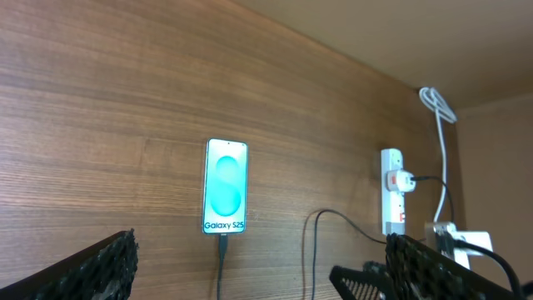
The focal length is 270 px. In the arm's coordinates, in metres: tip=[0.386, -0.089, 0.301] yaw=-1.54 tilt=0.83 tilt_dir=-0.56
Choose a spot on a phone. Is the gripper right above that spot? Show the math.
Phone: at (226, 157)
Where the gripper would land: (142, 216)
Gap right in the picture ≈ 0.117 m
Gap up in the picture ≈ 0.090 m
Picture right, in the arm's axes = (cos(yaw), sin(yaw)) = (cos(-1.54), sin(-1.54)) = (0.031, -1.000)
Picture up, in the arm's axes = (-sin(yaw), cos(yaw)) = (1.000, 0.031)
Move = gap right * picture right + gap up * picture up = 0.117 * (0.031, -1.000) + 0.090 * (1.000, 0.031) = (0.094, -0.114) m
Target = tip + move = (0.386, -0.089) + (0.094, -0.114) = (0.480, -0.203) m
Length of the move = sqrt(0.094^2 + (-0.114)^2) = 0.148 m
Lined up (within 0.02 m)? 0.148 >= 0.02, so no
